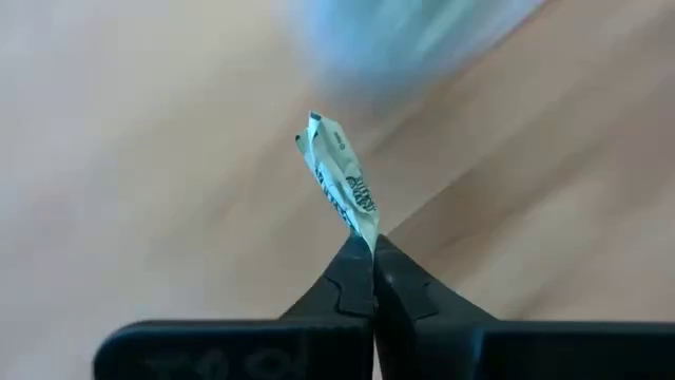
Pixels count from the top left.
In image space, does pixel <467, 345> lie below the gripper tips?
Yes.
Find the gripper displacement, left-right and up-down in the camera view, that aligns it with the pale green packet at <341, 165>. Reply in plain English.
Roughly 1.0 centimetres to the left and 2.8 centimetres up.
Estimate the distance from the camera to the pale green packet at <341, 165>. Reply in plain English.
10.5 centimetres or so.
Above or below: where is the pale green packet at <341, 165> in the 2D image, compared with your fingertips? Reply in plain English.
In the 2D image, the pale green packet at <341, 165> is above the fingertips.
